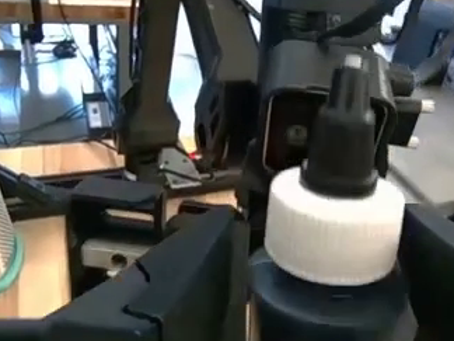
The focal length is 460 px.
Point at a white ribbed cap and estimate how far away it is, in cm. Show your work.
Position in the image: (332, 236)
Endpoints: (267, 219), (399, 238)
Apparent span = sqrt((399 - 267)^2 + (238 - 219)^2) = 133 px
Real span: about 2.5 cm
Depth = focal length * real span / apparent span = 460 * 2.5 / 133 = 8.6 cm
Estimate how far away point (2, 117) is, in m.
2.325
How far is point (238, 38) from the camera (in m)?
0.326
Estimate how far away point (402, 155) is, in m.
2.773
